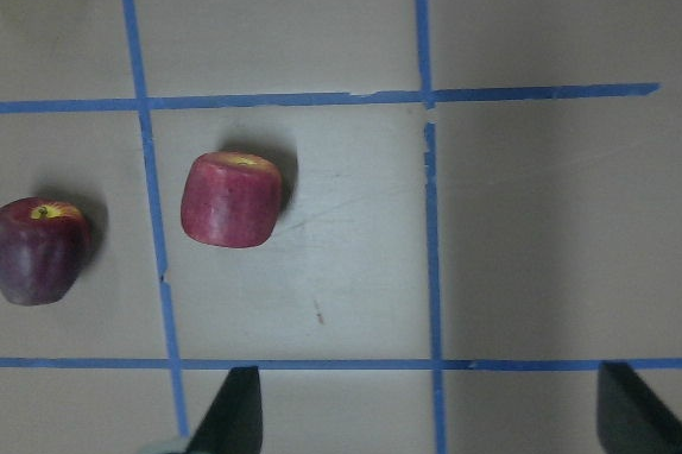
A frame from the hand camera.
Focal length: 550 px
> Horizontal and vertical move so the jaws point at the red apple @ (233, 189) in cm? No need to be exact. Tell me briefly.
The move is 13 cm left and 2 cm up.
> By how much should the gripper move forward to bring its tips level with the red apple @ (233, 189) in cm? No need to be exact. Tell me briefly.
25 cm or so.
